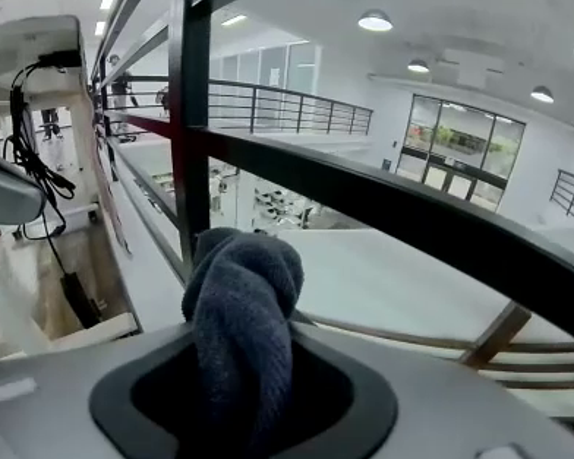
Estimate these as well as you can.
<question>Next, the distance between point column 189, row 79 and point column 372, row 320. (Unit: m) Digits only.</question>
<answer>2.14</answer>
<question>Between point column 353, row 243 and point column 56, row 320, how far is it (m)? Digits only.</question>
<answer>1.92</answer>
<question>how far past point column 372, row 320 is point column 377, row 67, depth-wise
(Unit: m) Digits only.</question>
<answer>3.89</answer>
